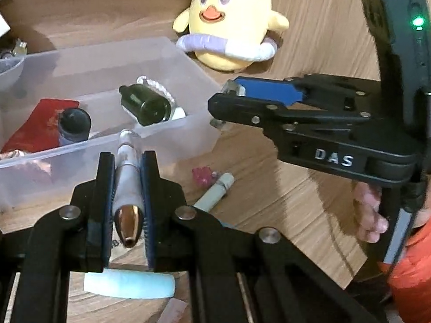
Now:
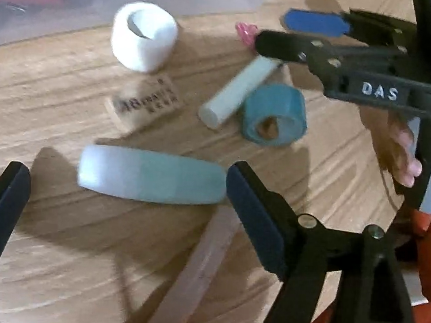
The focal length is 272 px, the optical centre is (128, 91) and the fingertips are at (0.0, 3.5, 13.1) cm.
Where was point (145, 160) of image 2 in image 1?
[122, 275]
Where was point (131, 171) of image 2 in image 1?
[113, 282]
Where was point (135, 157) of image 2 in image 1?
[117, 274]
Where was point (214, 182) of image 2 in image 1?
[166, 285]
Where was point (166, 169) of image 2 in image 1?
[135, 279]
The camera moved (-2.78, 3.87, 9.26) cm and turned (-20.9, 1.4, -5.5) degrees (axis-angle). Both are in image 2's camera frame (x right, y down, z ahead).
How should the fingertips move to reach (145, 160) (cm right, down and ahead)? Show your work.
In image 1: (122, 275)
Lens distortion: too large to triangulate
Depth ≈ 12.1 cm
Right of the camera = (x - centre x) · depth / focal length = (145 - 128) · 12.1 / 272 = 0.8 cm
Down from the camera = (y - centre y) · depth / focal length = (160 - 91) · 12.1 / 272 = 3.1 cm
Offset = (right, down, depth) - fingertips = (0.8, 3.1, 12.1) - (0.0, 3.5, 13.1) = (0.8, -0.4, -1.0) cm
Is that point where the fingertips would close? yes
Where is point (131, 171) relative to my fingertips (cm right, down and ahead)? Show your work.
In image 1: (113, 282)
Lens distortion: too large to triangulate
Depth ≈ 11.7 cm
Right of the camera ≈ 0.1 cm
Down from the camera ≈ 3.6 cm
Offset = (right, down, depth) - fingertips = (0.1, 3.6, 11.7) - (0.0, 3.5, 13.1) = (0.1, 0.1, -1.4) cm
Is that point where the fingertips would close? yes
